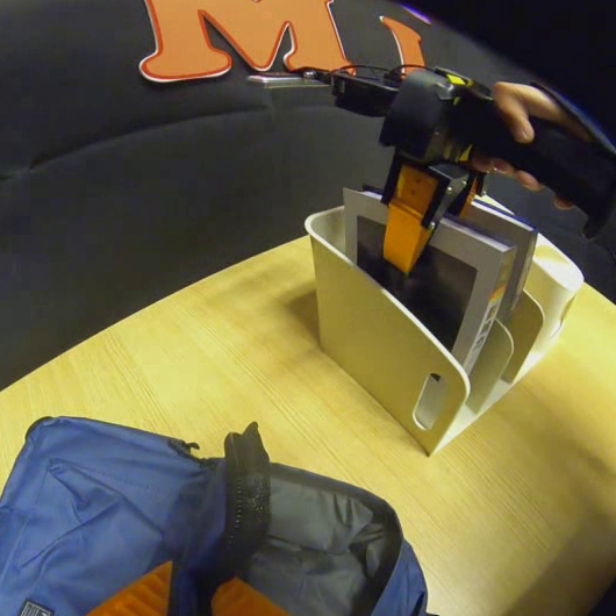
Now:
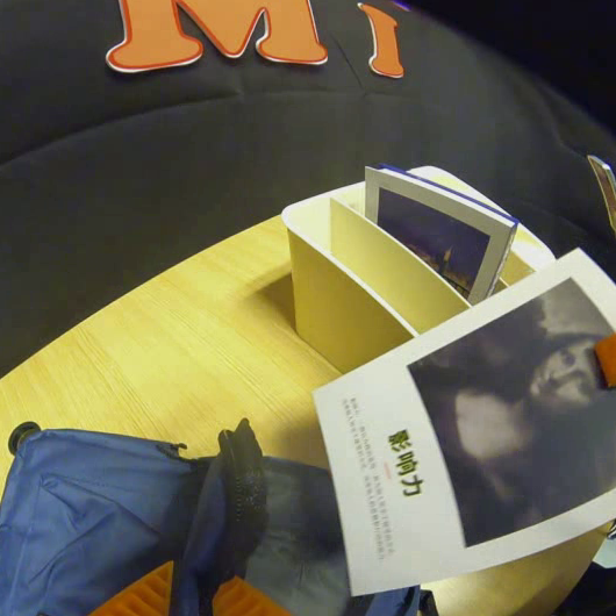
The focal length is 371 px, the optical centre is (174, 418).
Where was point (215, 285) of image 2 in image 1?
[244, 297]
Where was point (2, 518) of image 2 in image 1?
[5, 500]
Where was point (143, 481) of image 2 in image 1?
[151, 476]
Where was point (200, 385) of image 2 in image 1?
[219, 391]
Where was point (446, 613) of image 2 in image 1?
out of view
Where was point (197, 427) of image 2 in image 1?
[211, 431]
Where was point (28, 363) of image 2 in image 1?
[54, 361]
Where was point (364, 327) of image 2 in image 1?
[384, 336]
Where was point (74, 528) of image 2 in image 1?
[76, 516]
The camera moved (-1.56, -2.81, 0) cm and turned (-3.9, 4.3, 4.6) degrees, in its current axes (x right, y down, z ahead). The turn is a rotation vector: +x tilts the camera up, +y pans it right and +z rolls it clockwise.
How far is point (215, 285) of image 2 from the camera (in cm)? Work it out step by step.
Same point in image 1: (244, 297)
Lens distortion: too large to triangulate
Depth by eye ≈ 57.9 cm
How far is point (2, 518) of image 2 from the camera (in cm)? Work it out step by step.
Same point in image 1: (5, 500)
Lens distortion: too large to triangulate
Depth by eye ≈ 33.1 cm
